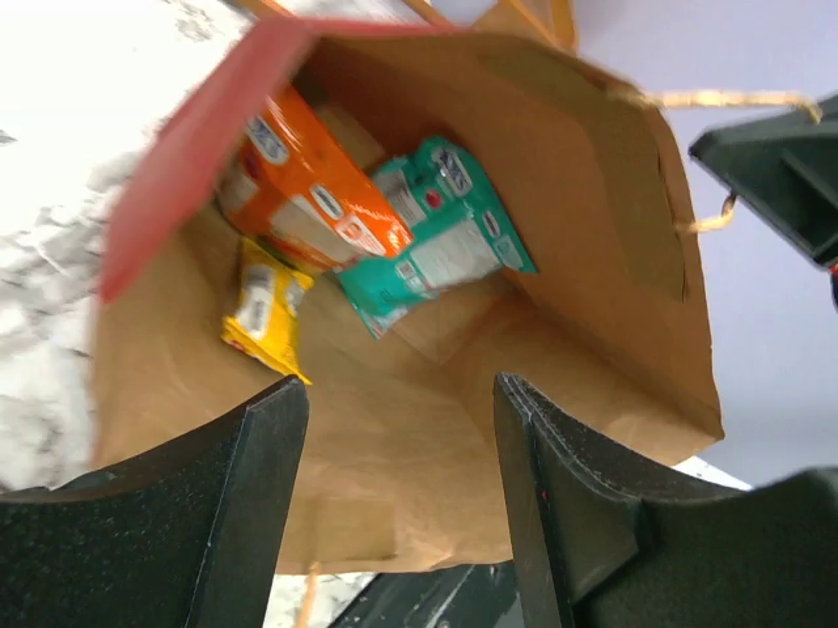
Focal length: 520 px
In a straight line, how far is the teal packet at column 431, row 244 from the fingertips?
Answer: 26.2 cm
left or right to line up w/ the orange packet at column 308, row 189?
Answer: left
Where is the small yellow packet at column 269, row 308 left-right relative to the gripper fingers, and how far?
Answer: 9.3 cm to the left
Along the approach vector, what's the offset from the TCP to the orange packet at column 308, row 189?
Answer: 16.9 cm
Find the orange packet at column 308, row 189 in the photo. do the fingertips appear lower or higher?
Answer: lower
